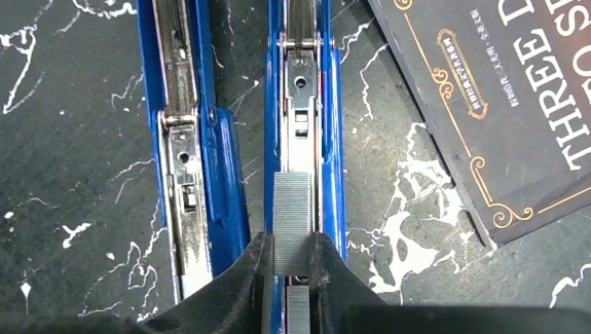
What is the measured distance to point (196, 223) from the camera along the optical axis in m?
0.171

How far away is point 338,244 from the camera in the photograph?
175 mm

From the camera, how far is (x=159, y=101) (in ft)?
0.577

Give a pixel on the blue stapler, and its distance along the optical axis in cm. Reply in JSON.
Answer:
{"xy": [218, 159], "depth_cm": 18.4}

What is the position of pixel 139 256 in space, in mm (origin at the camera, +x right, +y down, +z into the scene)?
(-70, 40, 201)

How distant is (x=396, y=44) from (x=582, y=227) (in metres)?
0.113

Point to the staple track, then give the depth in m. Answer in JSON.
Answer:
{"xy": [298, 93], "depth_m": 0.171}

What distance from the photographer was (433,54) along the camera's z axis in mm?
182

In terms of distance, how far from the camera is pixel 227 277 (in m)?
0.101

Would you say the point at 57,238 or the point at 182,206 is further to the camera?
the point at 57,238

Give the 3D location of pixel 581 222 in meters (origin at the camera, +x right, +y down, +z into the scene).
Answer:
(0.125, 0.024, 0.187)

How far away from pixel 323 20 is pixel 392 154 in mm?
63

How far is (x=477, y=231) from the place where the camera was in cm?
19.0

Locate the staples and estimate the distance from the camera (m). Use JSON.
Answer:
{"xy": [294, 212], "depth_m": 0.154}

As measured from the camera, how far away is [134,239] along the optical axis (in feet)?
0.660

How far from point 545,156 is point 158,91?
15.8 cm

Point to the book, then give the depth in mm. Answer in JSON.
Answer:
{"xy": [547, 72], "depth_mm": 179}

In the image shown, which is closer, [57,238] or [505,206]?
[505,206]

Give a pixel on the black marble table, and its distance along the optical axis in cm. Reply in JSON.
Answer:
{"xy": [2, 144], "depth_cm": 20.6}

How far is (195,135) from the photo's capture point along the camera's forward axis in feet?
0.563

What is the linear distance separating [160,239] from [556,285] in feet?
0.577
